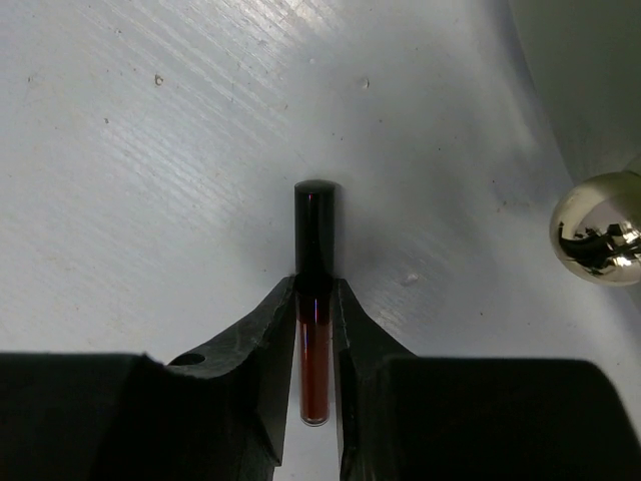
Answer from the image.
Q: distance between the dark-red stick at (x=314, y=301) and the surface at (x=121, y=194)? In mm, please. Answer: 77mm
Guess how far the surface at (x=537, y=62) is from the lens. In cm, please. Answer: 11.4cm
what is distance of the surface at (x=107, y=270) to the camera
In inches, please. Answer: 5.8in
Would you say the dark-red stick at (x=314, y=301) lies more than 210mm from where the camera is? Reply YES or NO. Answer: NO
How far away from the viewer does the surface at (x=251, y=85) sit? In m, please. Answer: 0.119m
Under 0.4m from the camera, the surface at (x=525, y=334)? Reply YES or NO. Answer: YES
